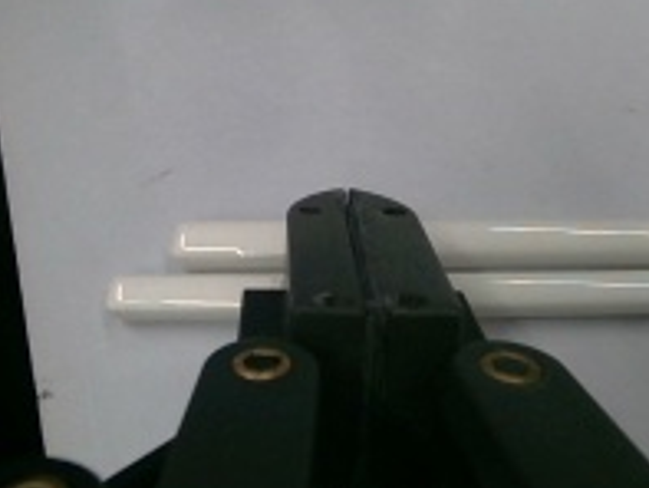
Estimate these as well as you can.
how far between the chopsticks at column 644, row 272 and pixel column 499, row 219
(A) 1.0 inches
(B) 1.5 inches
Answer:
(A)
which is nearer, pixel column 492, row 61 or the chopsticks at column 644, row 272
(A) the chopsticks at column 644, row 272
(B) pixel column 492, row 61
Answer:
(A)
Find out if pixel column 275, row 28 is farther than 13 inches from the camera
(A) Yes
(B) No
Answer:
(B)
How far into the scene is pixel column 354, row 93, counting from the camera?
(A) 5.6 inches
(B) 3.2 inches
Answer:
(A)
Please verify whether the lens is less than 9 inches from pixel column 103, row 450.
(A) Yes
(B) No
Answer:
(A)
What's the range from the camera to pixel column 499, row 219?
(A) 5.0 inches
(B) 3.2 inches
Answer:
(A)
